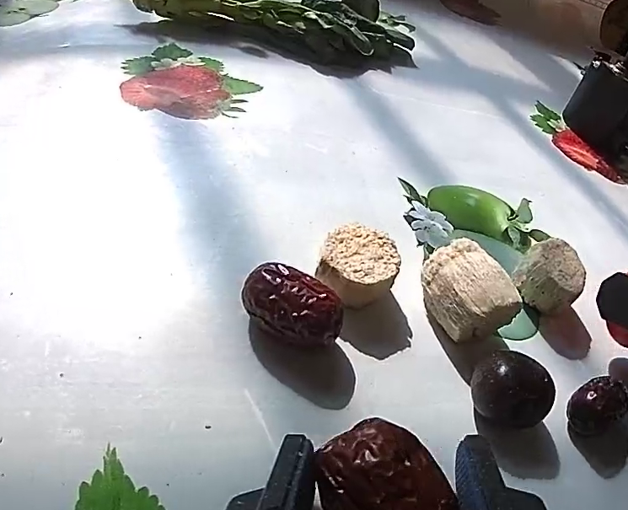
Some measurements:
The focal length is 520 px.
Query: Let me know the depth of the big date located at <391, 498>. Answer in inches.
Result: 4.1
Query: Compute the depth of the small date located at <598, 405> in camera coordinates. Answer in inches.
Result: 5.7
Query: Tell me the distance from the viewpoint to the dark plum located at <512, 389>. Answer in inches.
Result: 5.6
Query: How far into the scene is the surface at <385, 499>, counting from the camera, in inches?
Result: 4.2
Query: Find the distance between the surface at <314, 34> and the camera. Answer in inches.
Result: 11.8
